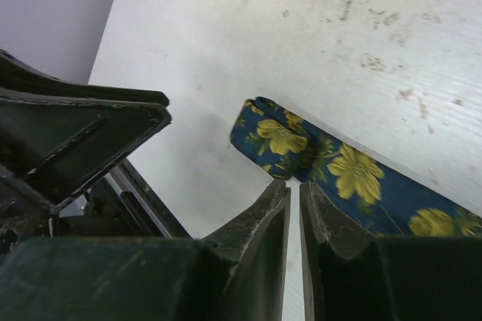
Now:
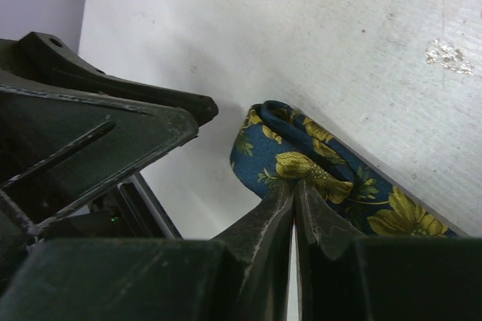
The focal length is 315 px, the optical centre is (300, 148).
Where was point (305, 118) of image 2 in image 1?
[285, 110]
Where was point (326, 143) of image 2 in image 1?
[298, 123]
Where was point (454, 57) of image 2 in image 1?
[376, 62]
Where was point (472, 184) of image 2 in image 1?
[390, 135]
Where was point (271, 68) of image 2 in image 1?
[261, 80]
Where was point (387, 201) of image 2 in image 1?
[340, 153]
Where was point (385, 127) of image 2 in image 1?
[338, 109]
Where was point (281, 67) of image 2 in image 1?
[268, 79]
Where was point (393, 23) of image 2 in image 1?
[341, 46]
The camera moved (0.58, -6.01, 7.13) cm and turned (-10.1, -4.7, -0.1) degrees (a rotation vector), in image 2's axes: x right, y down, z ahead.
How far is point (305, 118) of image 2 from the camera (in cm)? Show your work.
Match in image 1: (285, 110)
Lens distortion: small
Corrected for the turn = (285, 110) rotated by (10.1, 4.7, 0.1) degrees = (311, 52)
Parallax in y = 52 - 118 = -66 px
Pixels from centre = 52 - 148 = -96 px
Depth = (focal length × move down - pixels from centre × move ahead) / parallax = (315 × (-6.01) - (-96) × 7.13) / (-66) = (-1893.15 - (-684.48)) / (-66) = -1208.67 / (-66) = 18.3 cm
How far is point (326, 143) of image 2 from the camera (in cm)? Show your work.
Match in image 1: (298, 123)
Lens distortion: small
Corrected for the turn = (298, 123) rotated by (10.1, 4.7, 0.1) degrees = (324, 66)
Parallax in y = 66 - 143 = -77 px
Pixels from centre = 66 - 148 = -82 px
Depth = (focal length × move down - pixels from centre × move ahead) / parallax = (315 × (-6.01) - (-82) × 7.13) / (-77) = (-1893.15 - (-584.66)) / (-77) = -1308.49 / (-77) = 17.0 cm
